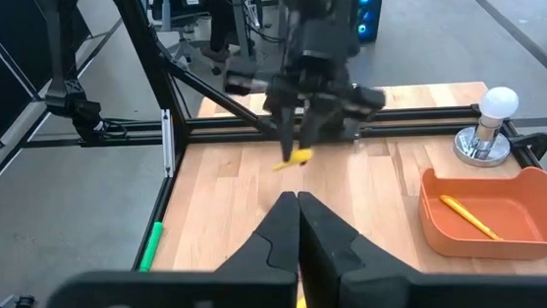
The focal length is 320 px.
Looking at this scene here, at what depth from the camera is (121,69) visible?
2.630m

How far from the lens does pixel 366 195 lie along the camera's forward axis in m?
0.625

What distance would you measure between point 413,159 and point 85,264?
150.8cm

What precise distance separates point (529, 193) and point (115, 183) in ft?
6.094

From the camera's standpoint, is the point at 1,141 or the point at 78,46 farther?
the point at 78,46

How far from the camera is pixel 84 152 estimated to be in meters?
2.032

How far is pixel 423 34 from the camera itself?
2623 millimetres

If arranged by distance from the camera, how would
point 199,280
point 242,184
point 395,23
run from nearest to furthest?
point 199,280 → point 242,184 → point 395,23

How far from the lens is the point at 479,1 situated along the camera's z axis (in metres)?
2.960

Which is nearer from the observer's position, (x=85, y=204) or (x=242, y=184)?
(x=242, y=184)

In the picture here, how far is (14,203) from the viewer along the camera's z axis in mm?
1768

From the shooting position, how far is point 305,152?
1.198 ft

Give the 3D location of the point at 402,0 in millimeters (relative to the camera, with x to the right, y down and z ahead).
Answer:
(1252, -1494, 3134)

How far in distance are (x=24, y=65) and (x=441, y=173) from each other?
2.856 m

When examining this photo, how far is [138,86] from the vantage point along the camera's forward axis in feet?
7.929

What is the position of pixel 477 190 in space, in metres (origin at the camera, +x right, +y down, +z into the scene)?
(0.369, 0.066, 0.582)

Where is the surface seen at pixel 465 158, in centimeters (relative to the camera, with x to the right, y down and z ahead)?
(39.0, 1.0, 65.4)

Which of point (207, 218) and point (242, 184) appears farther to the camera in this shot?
point (242, 184)

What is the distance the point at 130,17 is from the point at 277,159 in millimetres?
400

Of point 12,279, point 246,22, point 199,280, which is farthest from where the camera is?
point 246,22

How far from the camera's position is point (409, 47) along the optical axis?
8.237 ft

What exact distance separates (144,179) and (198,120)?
118.0 centimetres

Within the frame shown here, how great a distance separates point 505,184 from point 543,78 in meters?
2.094
